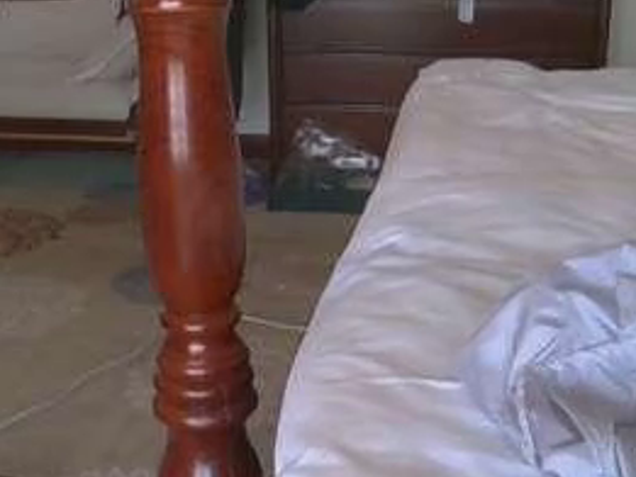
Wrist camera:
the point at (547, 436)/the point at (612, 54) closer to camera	the point at (547, 436)
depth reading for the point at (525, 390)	19.0 inches
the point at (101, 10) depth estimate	152.2 inches
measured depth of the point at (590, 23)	128.4 inches
